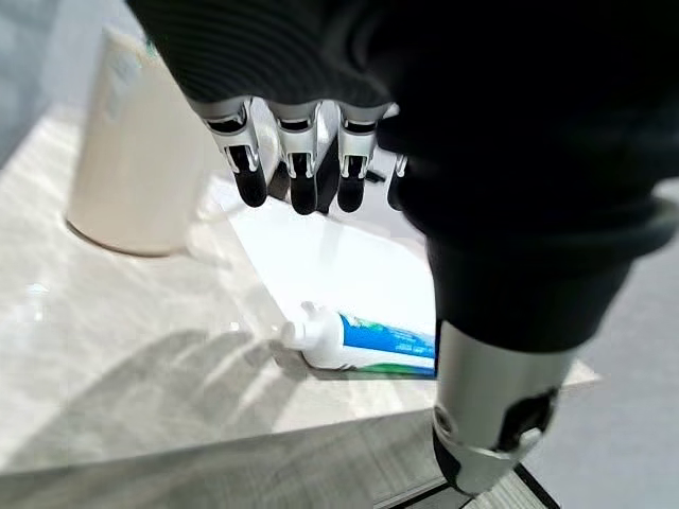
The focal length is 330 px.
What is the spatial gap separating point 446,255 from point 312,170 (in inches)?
4.17

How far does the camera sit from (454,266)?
0.082 metres

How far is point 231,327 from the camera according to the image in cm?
22.9

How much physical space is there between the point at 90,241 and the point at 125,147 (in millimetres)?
74

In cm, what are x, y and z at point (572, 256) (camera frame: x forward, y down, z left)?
(6.2, -0.3, -4.2)

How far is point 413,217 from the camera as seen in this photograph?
0.252ft

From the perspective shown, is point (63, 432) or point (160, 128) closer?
point (63, 432)

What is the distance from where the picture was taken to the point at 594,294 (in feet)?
0.231

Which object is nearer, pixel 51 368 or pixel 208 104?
pixel 208 104

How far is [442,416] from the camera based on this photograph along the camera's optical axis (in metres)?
0.110

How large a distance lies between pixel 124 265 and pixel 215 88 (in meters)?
0.192

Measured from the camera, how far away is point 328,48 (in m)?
0.067

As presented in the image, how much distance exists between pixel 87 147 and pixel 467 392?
0.901ft

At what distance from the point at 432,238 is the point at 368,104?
0.043 metres

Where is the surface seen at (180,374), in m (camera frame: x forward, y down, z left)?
(0.183, 0.055, 0.090)

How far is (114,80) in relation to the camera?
8.14 inches

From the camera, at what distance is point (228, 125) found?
0.128m

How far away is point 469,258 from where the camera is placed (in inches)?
3.00

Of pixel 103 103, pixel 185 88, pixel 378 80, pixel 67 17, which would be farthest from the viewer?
pixel 67 17

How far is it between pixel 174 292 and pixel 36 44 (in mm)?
388

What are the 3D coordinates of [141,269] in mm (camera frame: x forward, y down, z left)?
(237, -3, 144)

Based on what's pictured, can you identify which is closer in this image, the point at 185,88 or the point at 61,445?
the point at 185,88

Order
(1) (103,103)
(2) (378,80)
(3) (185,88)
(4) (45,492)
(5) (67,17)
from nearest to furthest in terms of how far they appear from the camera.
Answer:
(2) (378,80)
(3) (185,88)
(4) (45,492)
(1) (103,103)
(5) (67,17)
